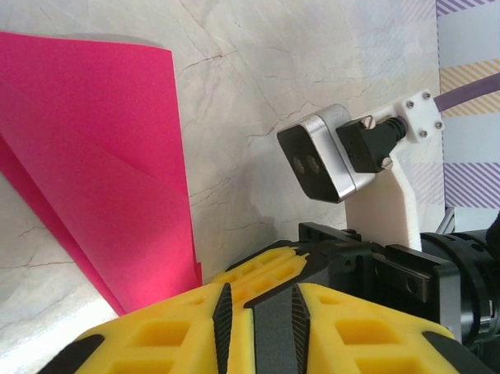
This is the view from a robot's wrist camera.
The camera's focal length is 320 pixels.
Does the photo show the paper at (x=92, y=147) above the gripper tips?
Yes.
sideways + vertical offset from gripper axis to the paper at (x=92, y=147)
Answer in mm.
Shift 61mm to the left and 31mm up.
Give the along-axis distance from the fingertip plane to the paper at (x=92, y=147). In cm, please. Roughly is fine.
4cm or so.
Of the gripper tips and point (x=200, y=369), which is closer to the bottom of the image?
Point (x=200, y=369) is closer to the bottom edge than the gripper tips.
